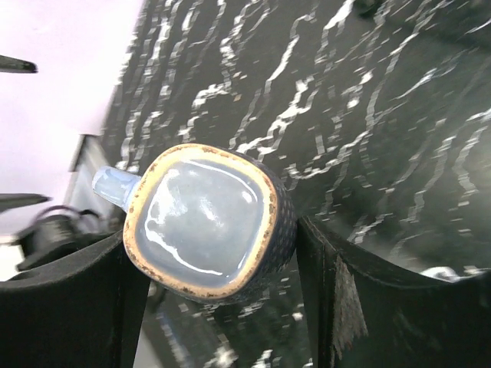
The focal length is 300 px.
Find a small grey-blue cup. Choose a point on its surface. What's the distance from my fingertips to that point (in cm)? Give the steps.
Where the fingertips would meet: at (229, 220), depth ≈ 14.9 cm
Small grey-blue cup: at (203, 222), depth ≈ 9.4 cm
Ahead = object depth − fingertip depth = 9.4 − 14.9 = -5.5 cm
Right of the fingertips ≈ -0.5 cm
Down from the fingertips ≈ -0.6 cm
Total distance = √(ahead² + right² + down²) = √((-5.5)² + (-0.5)² + (-0.6)²) = 5.6 cm
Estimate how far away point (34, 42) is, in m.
0.49
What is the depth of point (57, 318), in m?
0.06
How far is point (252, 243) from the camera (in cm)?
9.0
